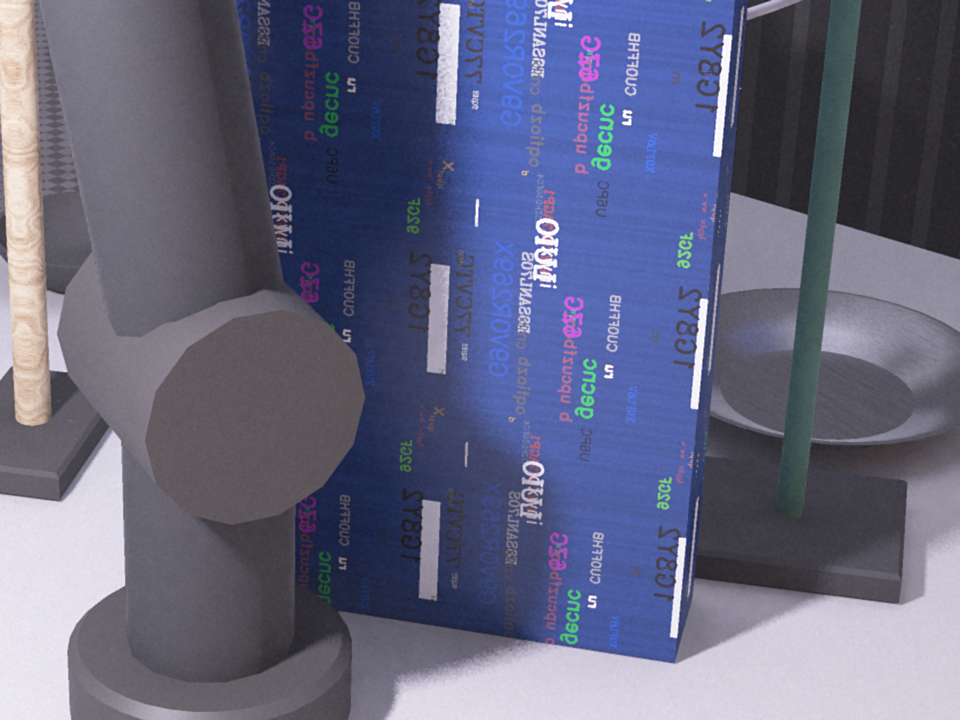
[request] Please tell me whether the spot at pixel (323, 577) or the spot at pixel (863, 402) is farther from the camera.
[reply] spot at pixel (863, 402)
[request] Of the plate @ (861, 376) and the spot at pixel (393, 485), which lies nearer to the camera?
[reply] spot at pixel (393, 485)
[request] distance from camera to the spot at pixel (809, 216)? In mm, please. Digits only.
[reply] 1044
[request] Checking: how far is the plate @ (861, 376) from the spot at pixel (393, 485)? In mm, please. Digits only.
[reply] 335
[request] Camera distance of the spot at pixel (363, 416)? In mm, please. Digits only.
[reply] 1005
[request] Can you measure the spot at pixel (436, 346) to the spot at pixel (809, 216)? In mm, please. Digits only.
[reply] 175
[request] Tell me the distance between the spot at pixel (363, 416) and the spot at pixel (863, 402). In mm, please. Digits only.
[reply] 328
